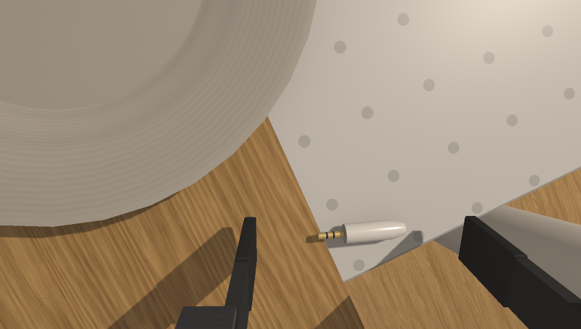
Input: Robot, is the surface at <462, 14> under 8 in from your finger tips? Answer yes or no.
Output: yes
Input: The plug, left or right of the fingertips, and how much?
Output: right 0.2 in
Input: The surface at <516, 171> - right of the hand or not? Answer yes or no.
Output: yes
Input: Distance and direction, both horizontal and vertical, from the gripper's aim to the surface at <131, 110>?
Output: left 4.2 in; up 2.4 in
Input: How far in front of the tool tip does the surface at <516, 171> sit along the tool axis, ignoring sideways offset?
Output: ~1.0 in
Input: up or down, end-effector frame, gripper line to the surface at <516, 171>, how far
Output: up 1.0 in
